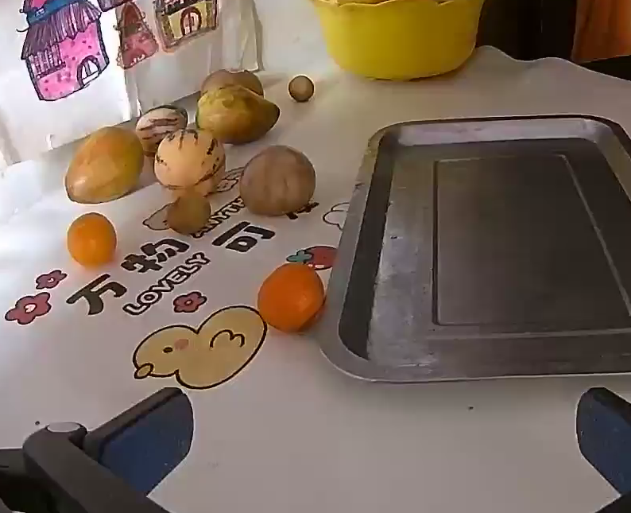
**Question:** What's the depth of the small brown ball at (300, 88) in this frame?
**Answer:** 23.1 inches

**Question:** Calculate the distance from the small brown ball at (300, 88) to the yellow bowl at (402, 40).
**Answer:** 4.4 inches

**Question:** Say the depth of the yellow bowl at (402, 40).
**Answer:** 22.2 inches

**Question:** what is distance between the tray at (402, 331) and the spot at (307, 436)
**Answer:** 3.0 inches

**Question:** Can you tell if the tray at (402, 331) is more than 6 inches away from the camera? Answer yes or no.
**Answer:** Yes

**Question:** The spot at (273, 437) is less than 20 inches from camera, true? Answer yes or no.
**Answer:** Yes

**Question:** For this image, is the spot at (307, 436) less than 4 inches away from the camera? Answer yes or no.
**Answer:** No

**Question:** Let me know the depth of the spot at (272, 502).
**Answer:** 8.1 inches

